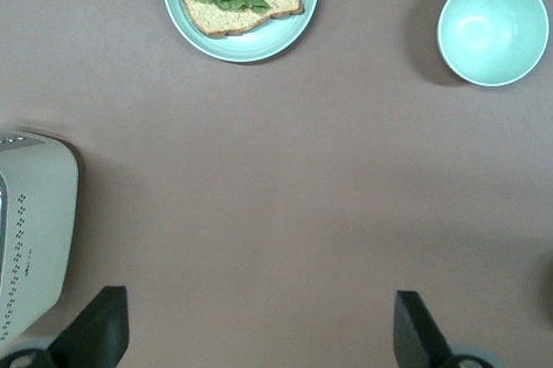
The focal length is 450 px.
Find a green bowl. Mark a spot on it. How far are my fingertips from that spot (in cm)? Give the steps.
Where the fingertips would meet: at (261, 315), depth ≈ 16.4 cm
Green bowl: at (492, 28), depth ≈ 59.4 cm
Forward = object depth − fingertip depth = 59.4 − 16.4 = 43.0 cm
Right of the fingertips ≈ 27.7 cm
Down from the fingertips ≈ -21.4 cm
Distance = √(forward² + right² + down²) = √(43.0² + 27.7² + (-21.4)²) = 55.4 cm
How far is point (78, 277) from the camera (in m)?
0.642
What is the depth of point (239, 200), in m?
0.629
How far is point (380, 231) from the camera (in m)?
0.630
